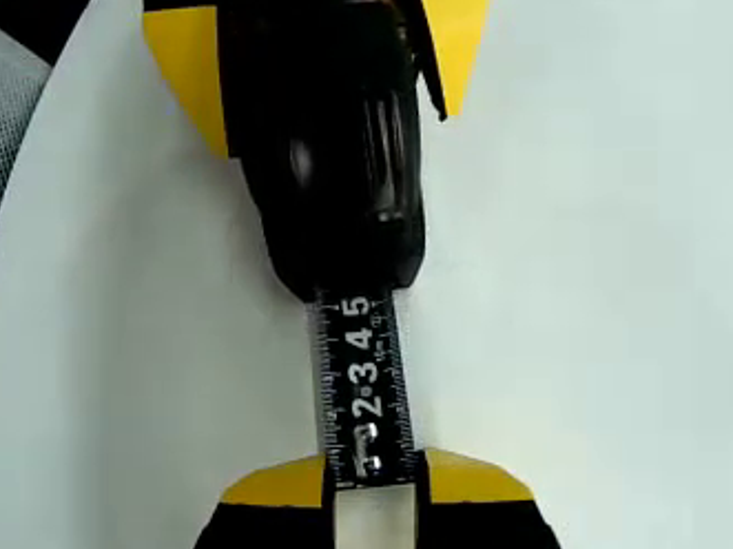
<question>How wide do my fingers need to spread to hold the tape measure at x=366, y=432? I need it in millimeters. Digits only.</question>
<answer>22</answer>
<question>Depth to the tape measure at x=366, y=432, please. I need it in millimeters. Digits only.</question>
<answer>111</answer>
